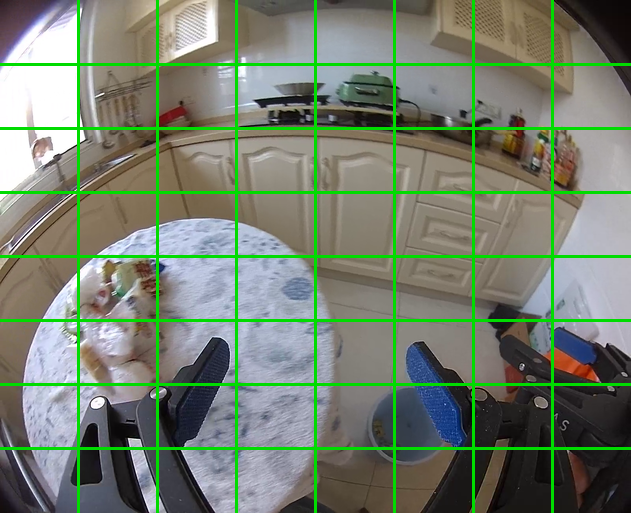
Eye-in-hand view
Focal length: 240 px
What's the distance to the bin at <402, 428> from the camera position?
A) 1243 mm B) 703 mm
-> B
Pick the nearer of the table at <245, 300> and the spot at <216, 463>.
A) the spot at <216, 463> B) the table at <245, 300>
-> A
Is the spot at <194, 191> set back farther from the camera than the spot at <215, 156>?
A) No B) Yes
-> B
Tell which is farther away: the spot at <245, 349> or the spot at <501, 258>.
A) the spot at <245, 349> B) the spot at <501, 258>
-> B
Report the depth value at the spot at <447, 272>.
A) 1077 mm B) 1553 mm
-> A
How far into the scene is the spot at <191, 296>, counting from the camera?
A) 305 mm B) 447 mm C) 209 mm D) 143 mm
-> A
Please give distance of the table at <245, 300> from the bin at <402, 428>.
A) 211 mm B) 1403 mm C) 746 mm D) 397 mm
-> C
